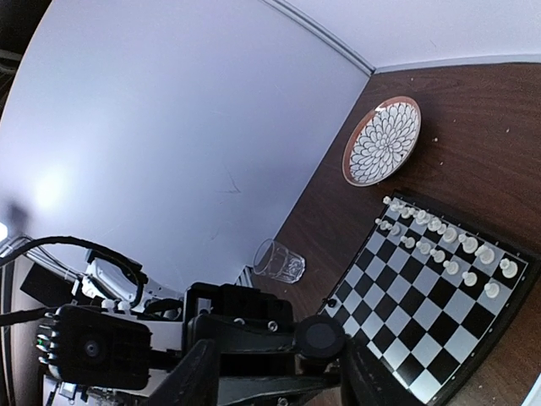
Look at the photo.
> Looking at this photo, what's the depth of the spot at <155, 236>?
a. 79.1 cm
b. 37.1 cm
a.
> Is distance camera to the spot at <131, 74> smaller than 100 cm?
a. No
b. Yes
b.
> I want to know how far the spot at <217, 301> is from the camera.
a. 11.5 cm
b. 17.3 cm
b.
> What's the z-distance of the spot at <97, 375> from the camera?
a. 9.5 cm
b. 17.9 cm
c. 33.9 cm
a.
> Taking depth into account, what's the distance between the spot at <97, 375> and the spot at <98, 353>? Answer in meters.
0.010 m
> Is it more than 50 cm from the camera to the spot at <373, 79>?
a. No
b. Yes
b.
